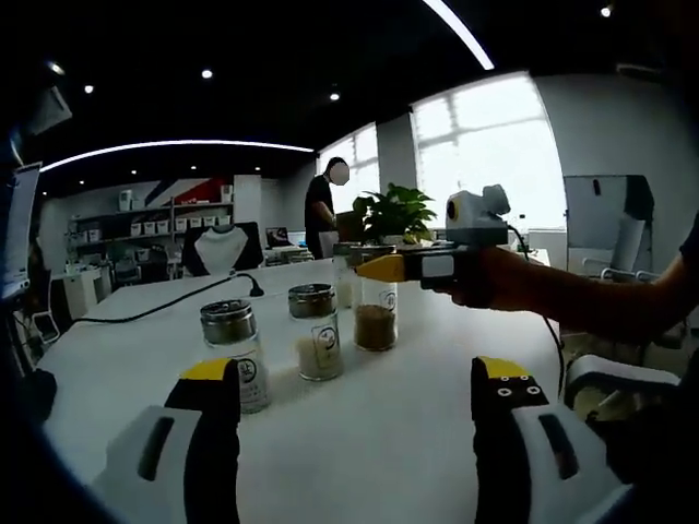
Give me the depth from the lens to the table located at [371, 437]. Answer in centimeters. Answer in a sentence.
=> That's 12.4 cm.
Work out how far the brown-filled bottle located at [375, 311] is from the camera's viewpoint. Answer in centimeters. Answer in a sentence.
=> It's 24.9 cm away.
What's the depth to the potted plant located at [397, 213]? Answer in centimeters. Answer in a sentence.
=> It's about 94.4 cm away.
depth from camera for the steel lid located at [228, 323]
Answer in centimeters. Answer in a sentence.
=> I'd estimate 13.9 cm.
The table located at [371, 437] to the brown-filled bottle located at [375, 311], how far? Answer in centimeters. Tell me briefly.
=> About 14.2 cm apart.
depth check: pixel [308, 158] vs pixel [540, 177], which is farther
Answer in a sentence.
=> That's pixel [308, 158].
